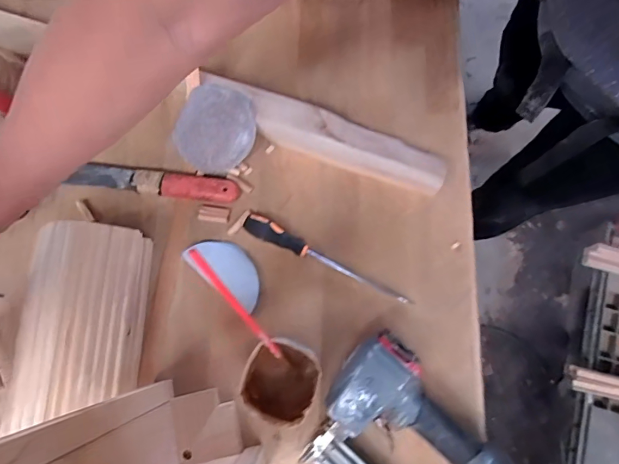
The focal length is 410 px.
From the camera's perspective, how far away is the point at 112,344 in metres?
0.450

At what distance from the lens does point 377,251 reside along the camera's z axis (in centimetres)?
52.6

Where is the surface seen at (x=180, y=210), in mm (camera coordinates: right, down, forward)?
(-176, -29, 544)

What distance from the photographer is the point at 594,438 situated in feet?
3.337

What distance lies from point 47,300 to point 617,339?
50.10 inches

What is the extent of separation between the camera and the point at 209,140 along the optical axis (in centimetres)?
54.5

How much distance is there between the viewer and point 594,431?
1.019 metres

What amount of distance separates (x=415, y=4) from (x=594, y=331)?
0.970 meters

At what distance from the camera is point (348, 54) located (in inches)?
23.23

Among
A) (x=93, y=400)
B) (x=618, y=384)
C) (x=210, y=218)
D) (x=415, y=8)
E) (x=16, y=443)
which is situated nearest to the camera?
(x=16, y=443)

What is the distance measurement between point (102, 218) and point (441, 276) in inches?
17.82

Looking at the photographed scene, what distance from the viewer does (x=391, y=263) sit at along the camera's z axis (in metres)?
0.520

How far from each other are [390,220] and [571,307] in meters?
0.980

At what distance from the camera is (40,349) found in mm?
418

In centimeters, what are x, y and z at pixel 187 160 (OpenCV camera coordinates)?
(-16.9, -9.9, 55.1)

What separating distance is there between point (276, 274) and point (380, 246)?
0.138m

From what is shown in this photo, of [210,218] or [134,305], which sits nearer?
[134,305]

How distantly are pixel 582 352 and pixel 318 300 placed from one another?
0.912 m

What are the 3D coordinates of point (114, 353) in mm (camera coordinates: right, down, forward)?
(-218, 136, 449)

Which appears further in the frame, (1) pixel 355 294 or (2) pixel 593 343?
(2) pixel 593 343

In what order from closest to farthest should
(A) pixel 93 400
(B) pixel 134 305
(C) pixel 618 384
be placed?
(A) pixel 93 400, (B) pixel 134 305, (C) pixel 618 384

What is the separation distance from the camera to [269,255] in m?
0.532

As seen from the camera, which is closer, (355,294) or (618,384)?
(355,294)
